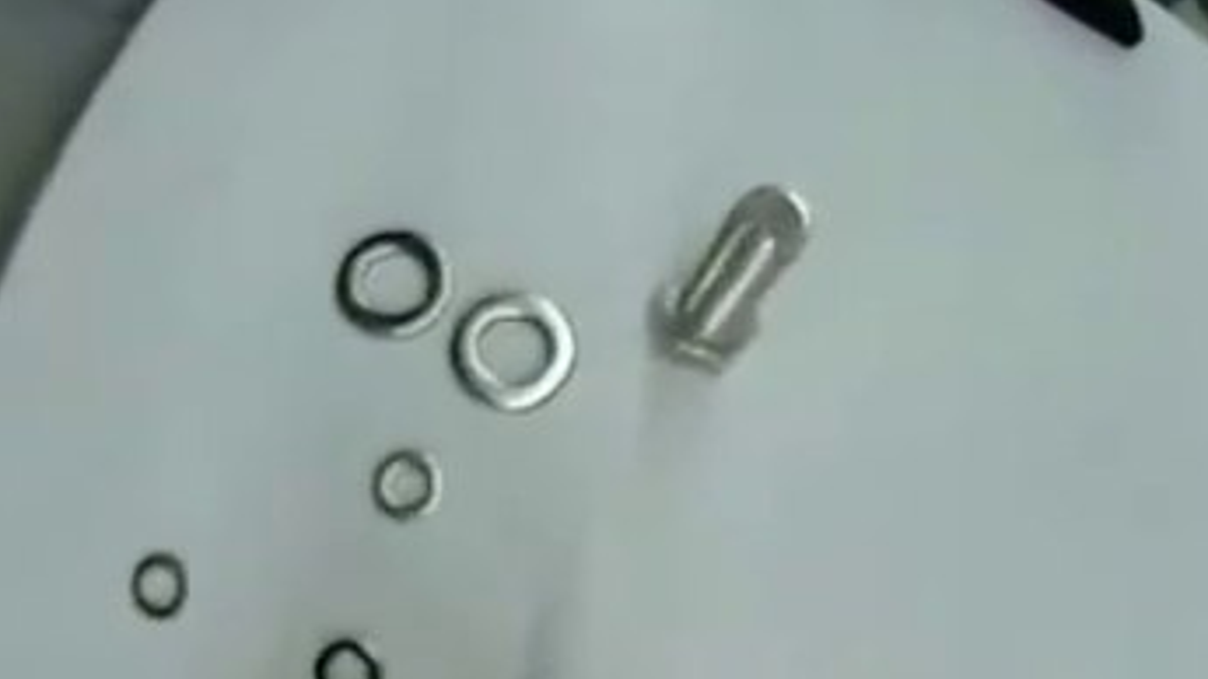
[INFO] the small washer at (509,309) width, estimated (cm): 3.5
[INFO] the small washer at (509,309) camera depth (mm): 217
